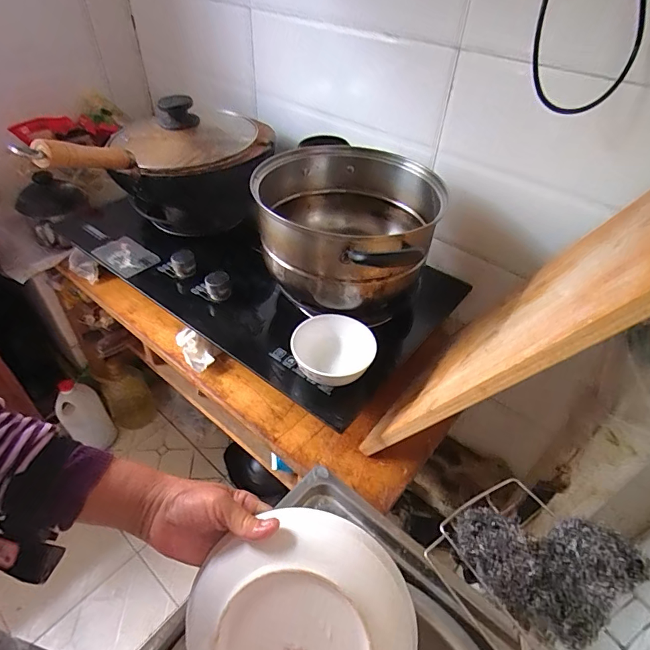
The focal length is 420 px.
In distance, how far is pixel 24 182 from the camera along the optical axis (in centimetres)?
93.3

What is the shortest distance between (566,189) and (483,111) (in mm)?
174

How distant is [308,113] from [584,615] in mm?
838

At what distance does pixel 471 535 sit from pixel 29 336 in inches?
57.06

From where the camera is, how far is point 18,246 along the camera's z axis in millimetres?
898

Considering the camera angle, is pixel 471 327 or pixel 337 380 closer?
pixel 337 380

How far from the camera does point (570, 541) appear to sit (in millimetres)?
354

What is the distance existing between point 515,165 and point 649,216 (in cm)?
23.9

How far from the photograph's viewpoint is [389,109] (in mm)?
843

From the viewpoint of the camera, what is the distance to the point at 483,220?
26.94 inches

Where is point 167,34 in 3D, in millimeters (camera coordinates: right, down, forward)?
(-349, -644, 939)

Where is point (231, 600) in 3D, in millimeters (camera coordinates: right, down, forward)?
(-77, 227, 349)

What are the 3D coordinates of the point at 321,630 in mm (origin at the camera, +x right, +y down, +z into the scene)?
(-3, 247, 343)

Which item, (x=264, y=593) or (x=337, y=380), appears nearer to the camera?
(x=264, y=593)

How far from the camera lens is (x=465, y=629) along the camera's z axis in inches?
17.29

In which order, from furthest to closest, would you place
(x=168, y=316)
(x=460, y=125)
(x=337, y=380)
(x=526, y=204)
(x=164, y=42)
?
1. (x=164, y=42)
2. (x=168, y=316)
3. (x=460, y=125)
4. (x=526, y=204)
5. (x=337, y=380)

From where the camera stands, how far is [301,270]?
1.820ft

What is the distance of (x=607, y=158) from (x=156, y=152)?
28.61 inches

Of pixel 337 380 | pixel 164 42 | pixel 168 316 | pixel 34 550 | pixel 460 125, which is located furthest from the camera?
pixel 164 42

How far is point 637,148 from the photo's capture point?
1.679ft

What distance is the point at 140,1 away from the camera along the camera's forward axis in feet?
3.05

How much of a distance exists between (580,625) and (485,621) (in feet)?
0.47

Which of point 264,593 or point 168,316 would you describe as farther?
point 168,316
